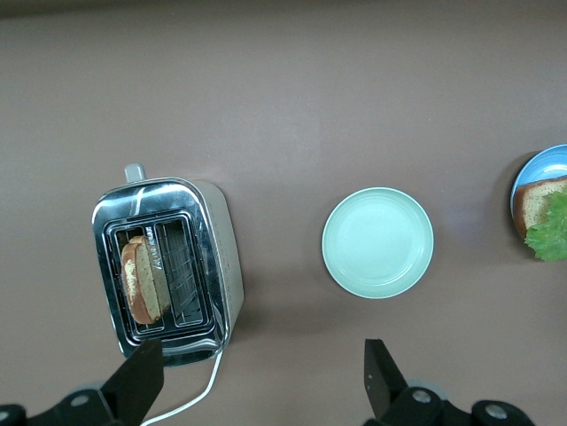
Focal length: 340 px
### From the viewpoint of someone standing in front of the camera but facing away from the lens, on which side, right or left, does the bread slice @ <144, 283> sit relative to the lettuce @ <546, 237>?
left

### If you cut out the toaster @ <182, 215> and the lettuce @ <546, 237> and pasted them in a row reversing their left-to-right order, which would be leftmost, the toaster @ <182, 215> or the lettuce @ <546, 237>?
the lettuce

